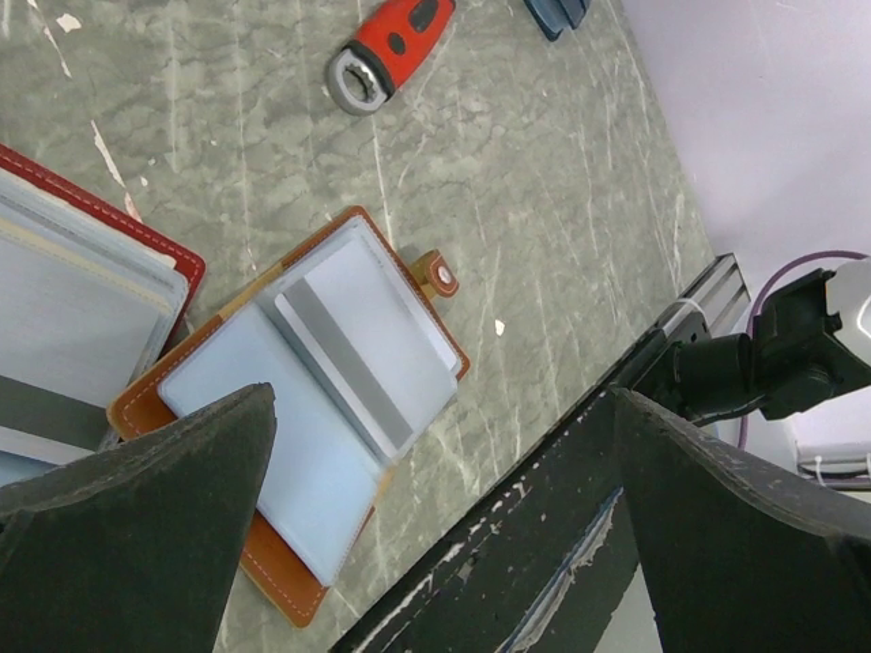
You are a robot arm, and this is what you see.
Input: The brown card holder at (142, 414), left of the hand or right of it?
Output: Pretty sure it's left.
